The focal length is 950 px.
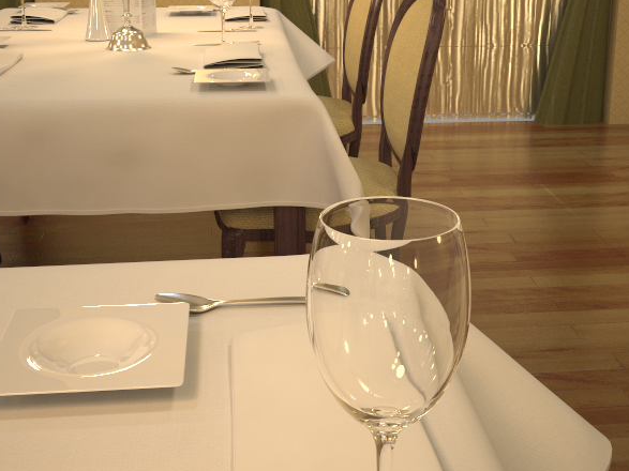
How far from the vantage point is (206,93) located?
6.47ft

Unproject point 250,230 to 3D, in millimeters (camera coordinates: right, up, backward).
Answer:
(-147, 12, -2181)

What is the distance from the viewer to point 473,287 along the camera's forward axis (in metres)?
2.93

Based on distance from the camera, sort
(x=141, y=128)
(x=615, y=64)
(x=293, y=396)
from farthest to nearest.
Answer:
(x=615, y=64), (x=141, y=128), (x=293, y=396)

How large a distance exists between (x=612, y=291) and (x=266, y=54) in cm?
129

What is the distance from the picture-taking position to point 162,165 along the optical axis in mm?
1967

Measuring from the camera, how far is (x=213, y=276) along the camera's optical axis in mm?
1019

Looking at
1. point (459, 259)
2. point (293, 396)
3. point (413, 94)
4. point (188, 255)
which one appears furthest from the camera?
point (188, 255)

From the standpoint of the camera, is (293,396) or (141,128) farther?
(141,128)

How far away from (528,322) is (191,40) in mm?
1256

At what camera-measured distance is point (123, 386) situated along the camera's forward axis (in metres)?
0.75

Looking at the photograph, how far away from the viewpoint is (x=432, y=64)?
2.13 m

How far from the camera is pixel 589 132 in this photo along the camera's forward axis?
4858 millimetres

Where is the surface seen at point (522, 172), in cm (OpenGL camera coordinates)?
(91, 27, -414)

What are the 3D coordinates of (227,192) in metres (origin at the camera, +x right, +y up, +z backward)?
(-0.18, 0.09, -2.02)

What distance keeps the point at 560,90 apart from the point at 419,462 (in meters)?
4.57

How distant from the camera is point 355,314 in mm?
468

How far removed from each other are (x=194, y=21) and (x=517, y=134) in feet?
7.29

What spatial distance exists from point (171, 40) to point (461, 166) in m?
1.88

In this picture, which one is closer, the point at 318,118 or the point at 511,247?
the point at 318,118

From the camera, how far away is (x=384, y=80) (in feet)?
8.34

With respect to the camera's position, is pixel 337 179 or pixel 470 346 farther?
pixel 337 179

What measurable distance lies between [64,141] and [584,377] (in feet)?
4.52
